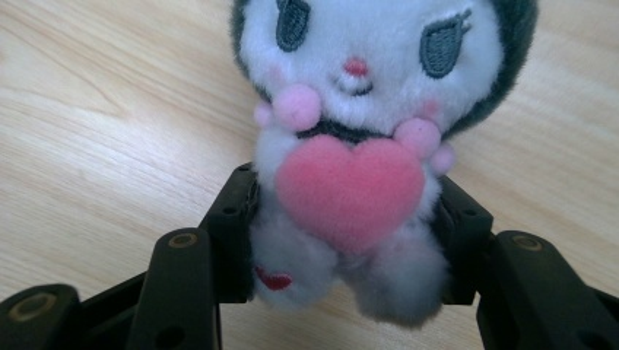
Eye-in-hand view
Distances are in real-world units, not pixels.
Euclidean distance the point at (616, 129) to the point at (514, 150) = 0.040 m.
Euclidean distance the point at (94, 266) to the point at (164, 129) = 0.064 m.
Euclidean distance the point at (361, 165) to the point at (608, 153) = 0.124 m.
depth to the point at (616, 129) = 0.122 m.
